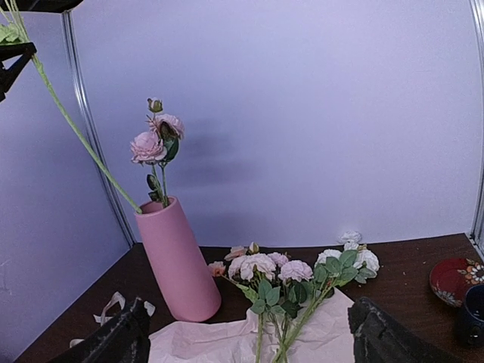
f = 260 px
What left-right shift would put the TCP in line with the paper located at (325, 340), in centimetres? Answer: right: 14.2
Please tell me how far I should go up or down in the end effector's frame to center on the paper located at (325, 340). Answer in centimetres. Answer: down: 33.4
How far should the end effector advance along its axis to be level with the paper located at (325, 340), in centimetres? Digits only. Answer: 17.5
